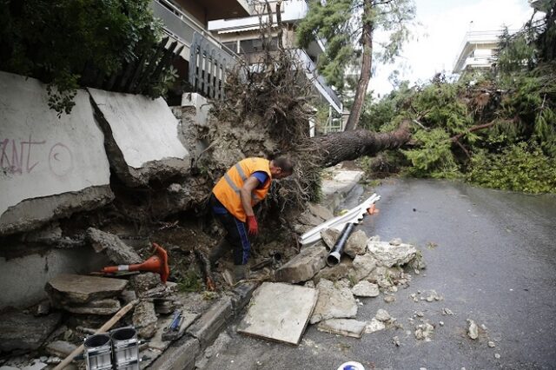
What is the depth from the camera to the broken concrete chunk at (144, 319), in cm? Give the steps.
Opposite edges: (145, 300), (145, 338)
True size across the view ~ 28.8 cm
Size in the image = 338 - 300 = 38 px
Focal length ~ 350 px
Distance from the camera = focal length * true size / size in the image = 350 * 28.8 / 38 = 265.3 cm
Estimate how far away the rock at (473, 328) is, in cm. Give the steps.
Opposite edges: (472, 319), (472, 339)
True size across the view ~ 17.0 cm
Size in the image = 339 - 319 = 20 px
Distance from the camera = focal length * true size / size in the image = 350 * 17.0 / 20 = 297.5 cm
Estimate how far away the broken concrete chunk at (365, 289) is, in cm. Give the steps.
Opposite edges: (351, 289), (379, 289)
True size across the view ~ 30.7 cm
Size in the image = 379 - 351 = 28 px
Distance from the camera = focal length * true size / size in the image = 350 * 30.7 / 28 = 383.8 cm
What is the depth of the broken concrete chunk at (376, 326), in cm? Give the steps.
Opposite edges: (364, 331), (385, 324)
True size across the view ~ 19.6 cm
Size in the image = sqrt((385 - 364)**2 + (331 - 324)**2) = 22 px
Distance from the camera = focal length * true size / size in the image = 350 * 19.6 / 22 = 311.8 cm
